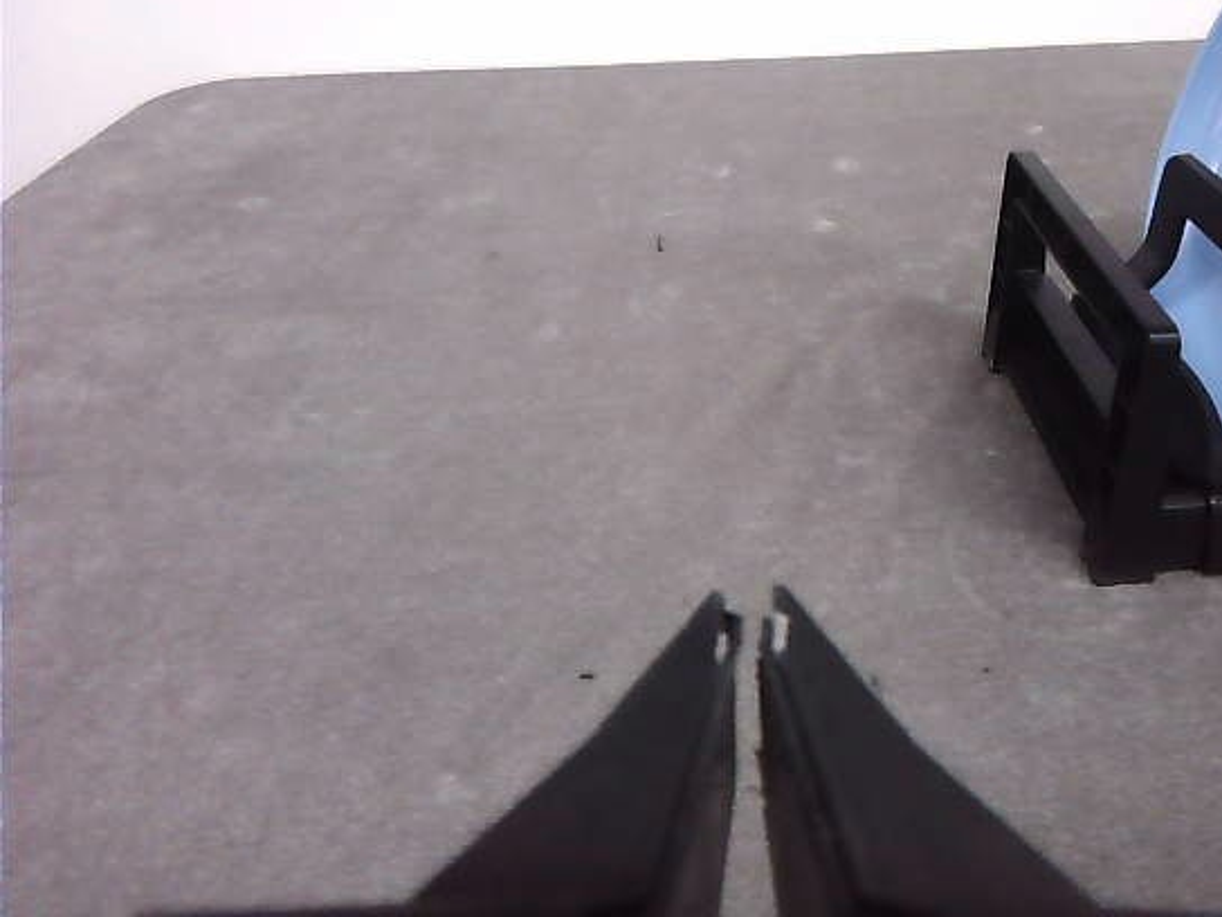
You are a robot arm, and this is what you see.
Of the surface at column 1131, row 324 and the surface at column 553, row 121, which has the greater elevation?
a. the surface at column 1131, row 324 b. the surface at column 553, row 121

a. the surface at column 1131, row 324

